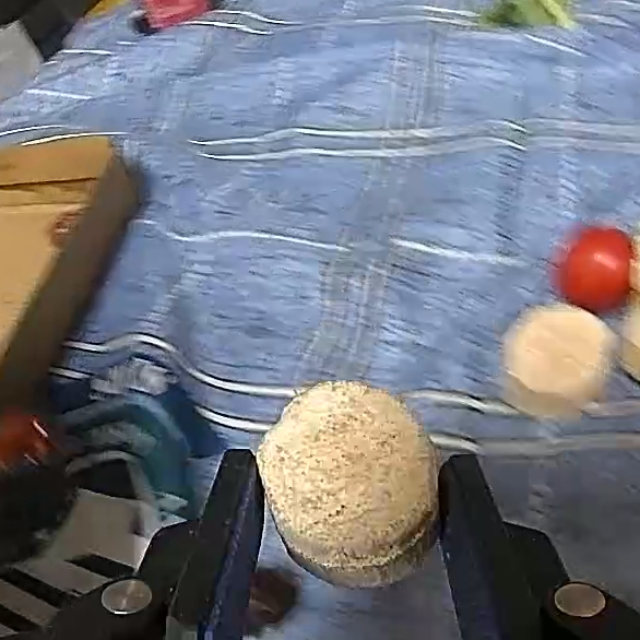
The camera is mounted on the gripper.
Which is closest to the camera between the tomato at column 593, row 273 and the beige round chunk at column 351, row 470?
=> Pretty sure it's the beige round chunk.
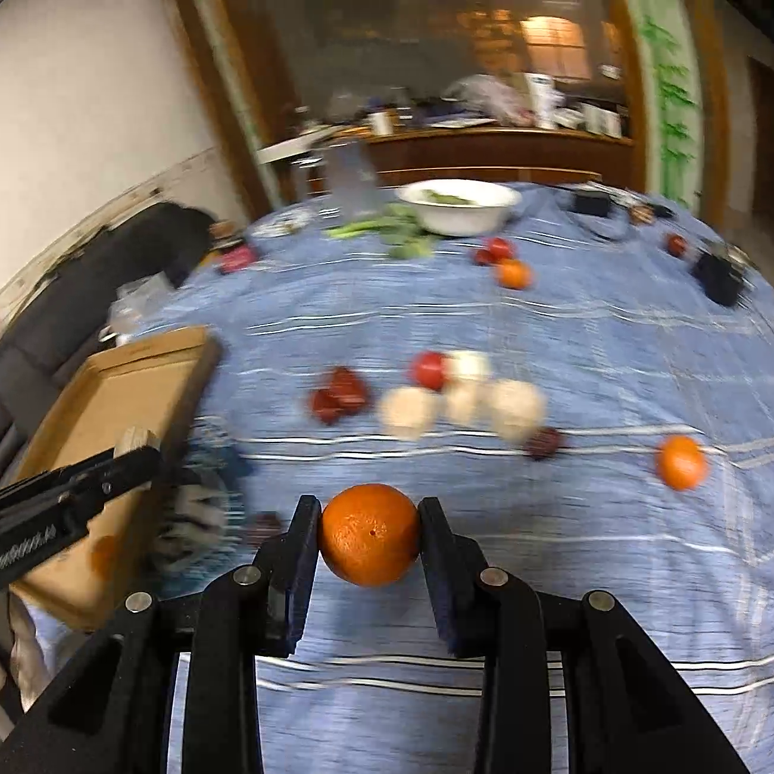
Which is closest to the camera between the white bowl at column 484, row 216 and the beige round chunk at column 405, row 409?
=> Pretty sure it's the beige round chunk.
